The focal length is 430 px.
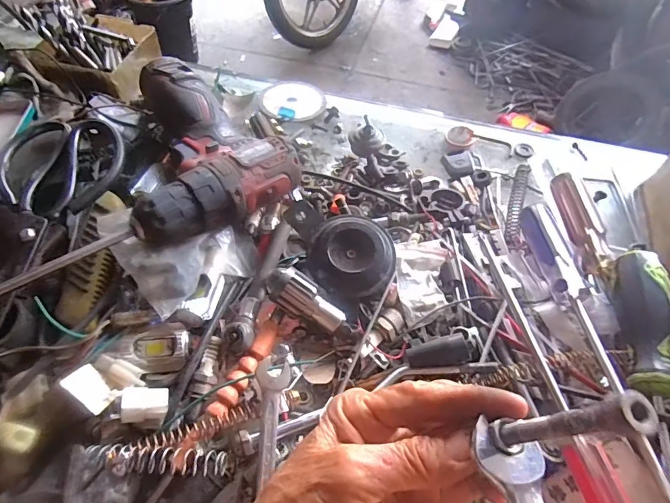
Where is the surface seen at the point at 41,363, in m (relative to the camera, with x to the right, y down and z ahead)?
(-0.194, 0.074, 0.266)

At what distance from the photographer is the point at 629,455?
26.6 cm

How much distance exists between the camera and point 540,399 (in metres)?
0.303

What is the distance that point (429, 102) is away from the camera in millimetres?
2116

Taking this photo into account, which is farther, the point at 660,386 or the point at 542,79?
the point at 542,79

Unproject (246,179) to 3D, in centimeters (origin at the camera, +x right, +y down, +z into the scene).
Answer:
(-7.0, -5.6, 32.8)

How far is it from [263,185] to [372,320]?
0.136 meters

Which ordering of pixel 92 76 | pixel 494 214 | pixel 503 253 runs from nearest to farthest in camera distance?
1. pixel 503 253
2. pixel 494 214
3. pixel 92 76

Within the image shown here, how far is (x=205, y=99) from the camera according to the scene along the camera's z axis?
38.2 centimetres

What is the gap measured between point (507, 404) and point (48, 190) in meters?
0.351

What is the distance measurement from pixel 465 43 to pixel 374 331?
244.0 centimetres

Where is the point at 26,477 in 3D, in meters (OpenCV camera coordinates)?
(-0.185, 0.135, 0.240)

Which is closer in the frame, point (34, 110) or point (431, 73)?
point (34, 110)

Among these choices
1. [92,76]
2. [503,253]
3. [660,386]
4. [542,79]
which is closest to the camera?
[660,386]

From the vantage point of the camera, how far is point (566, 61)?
229.0 centimetres

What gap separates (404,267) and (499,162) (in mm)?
196

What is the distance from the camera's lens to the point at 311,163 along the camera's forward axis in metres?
0.436

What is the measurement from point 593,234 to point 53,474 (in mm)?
428

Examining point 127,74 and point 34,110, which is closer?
point 34,110

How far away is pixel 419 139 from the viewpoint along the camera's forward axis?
0.471 m

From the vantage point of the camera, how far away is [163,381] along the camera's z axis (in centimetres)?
28.3

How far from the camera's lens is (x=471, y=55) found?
231.3 cm

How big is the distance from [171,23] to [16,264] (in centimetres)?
202.7
